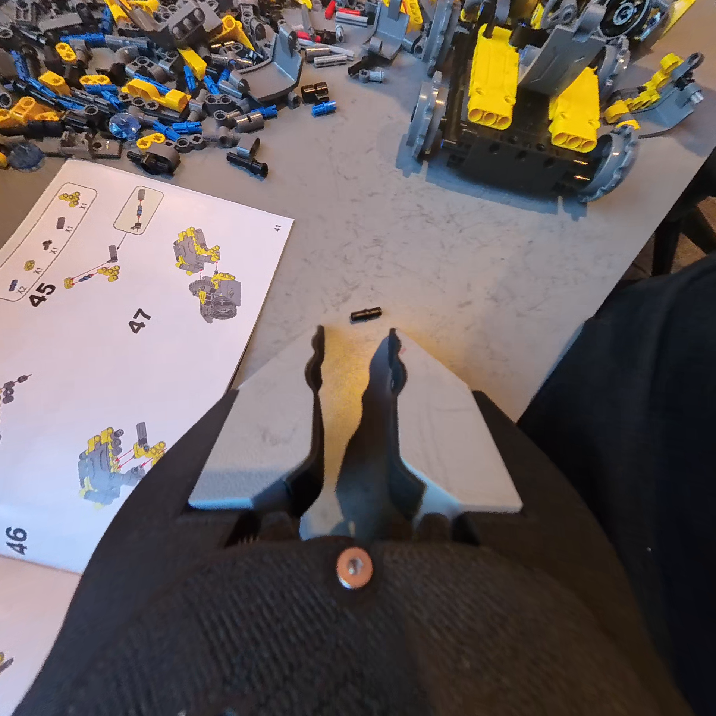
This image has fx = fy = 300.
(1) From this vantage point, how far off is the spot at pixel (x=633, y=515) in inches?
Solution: Around 4.5 inches.
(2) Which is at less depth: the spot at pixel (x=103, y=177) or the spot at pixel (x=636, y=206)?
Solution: The spot at pixel (x=103, y=177) is the nearer one.
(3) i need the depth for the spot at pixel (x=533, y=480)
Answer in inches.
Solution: It's 2.7 inches away.
